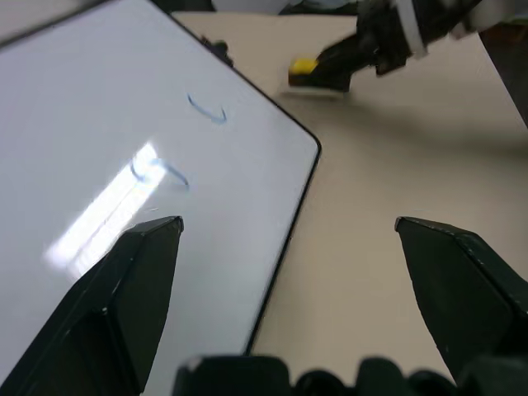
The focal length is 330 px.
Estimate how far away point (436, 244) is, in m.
0.082
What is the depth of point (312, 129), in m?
0.338
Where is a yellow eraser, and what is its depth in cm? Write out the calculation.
Position in the image: (303, 65)
Edge pixels: (290, 66), (315, 66)
Apparent span = 315 - 290 = 25 px
Physical span ~ 2.8 cm
Depth = focal length * physical span / apparent span = 330 * 2.8 / 25 = 37.0 cm
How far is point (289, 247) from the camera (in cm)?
23.4
